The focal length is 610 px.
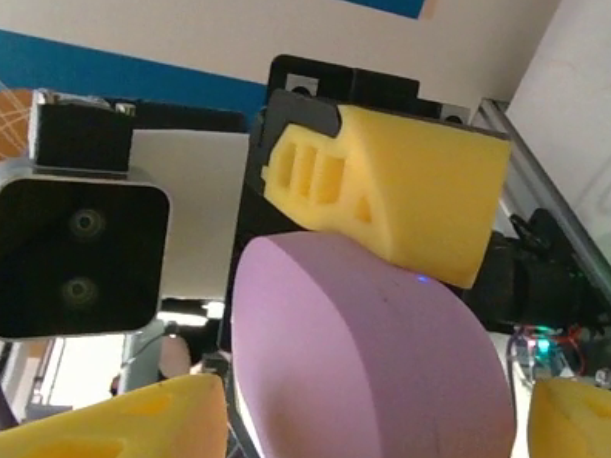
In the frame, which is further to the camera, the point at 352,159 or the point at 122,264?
the point at 122,264

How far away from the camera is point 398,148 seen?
0.337ft

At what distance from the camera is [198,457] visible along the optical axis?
0.085 metres

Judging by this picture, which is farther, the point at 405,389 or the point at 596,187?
the point at 596,187

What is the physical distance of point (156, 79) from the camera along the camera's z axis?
715 mm

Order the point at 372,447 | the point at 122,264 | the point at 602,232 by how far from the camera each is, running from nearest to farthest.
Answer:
the point at 372,447 < the point at 122,264 < the point at 602,232

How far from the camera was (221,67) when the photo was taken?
71.0cm

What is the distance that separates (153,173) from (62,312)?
0.138 feet

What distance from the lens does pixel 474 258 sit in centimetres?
9.7

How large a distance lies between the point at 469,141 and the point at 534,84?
0.613 meters

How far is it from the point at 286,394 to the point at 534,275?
457 mm

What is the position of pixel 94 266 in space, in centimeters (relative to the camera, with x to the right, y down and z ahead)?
(-5.3, 0.9, 16.0)

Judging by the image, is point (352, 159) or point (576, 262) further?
point (576, 262)

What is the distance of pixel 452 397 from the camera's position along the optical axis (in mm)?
78

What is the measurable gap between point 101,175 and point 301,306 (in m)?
0.090

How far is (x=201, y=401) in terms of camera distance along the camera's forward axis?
85mm

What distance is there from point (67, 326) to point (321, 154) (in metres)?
0.085

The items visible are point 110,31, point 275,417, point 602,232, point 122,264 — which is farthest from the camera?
point 110,31

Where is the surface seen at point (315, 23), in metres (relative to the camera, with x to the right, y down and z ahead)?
(0.012, -0.235, 0.683)

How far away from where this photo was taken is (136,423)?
7.7 centimetres

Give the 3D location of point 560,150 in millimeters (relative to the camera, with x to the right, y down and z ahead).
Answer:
(261, -80, 593)

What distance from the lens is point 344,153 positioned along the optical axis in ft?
0.362

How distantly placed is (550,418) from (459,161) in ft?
0.146
